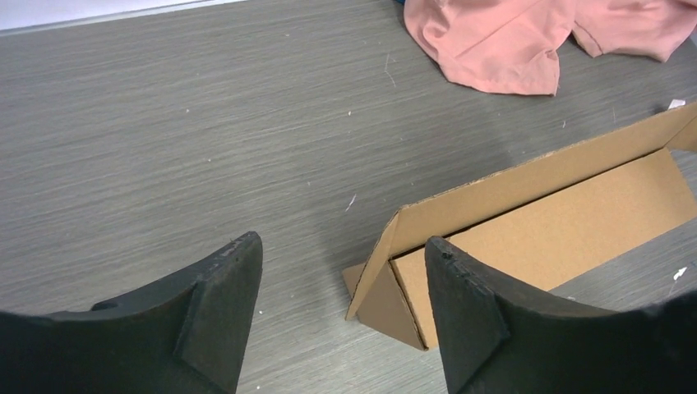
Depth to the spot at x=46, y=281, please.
Around 36 centimeters.
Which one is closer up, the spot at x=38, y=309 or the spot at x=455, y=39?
The spot at x=38, y=309 is closer.
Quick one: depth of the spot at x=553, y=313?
About 6 centimeters.
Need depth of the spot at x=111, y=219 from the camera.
Somewhere near 38 centimeters.
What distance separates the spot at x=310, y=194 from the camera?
It's roughly 43 centimeters from the lens.
